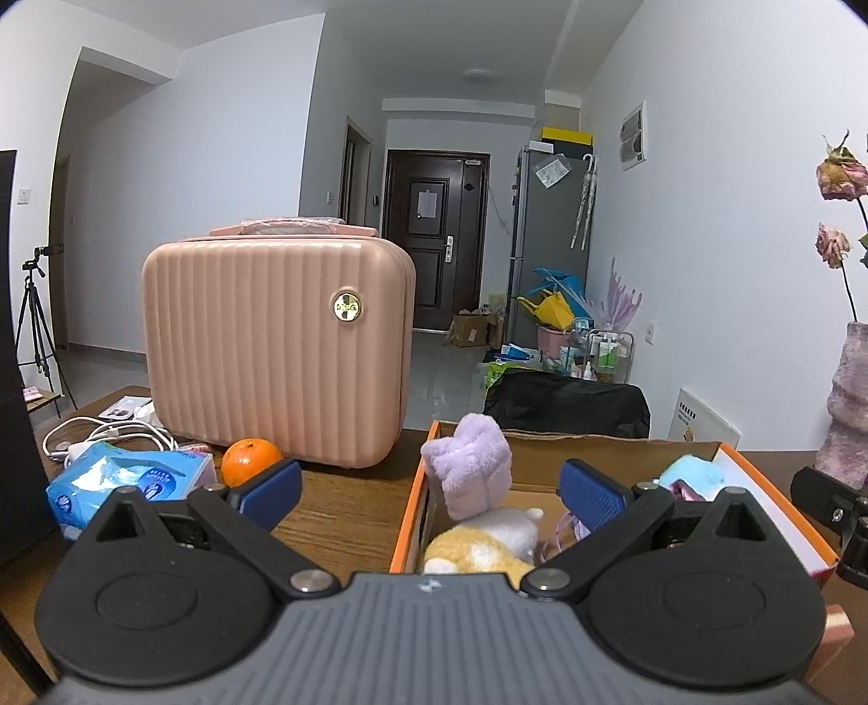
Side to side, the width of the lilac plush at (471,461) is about five centimetres.
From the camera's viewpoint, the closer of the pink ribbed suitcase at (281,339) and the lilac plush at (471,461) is the lilac plush.
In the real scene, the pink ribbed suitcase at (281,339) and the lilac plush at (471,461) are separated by twenty-two centimetres, point to point.
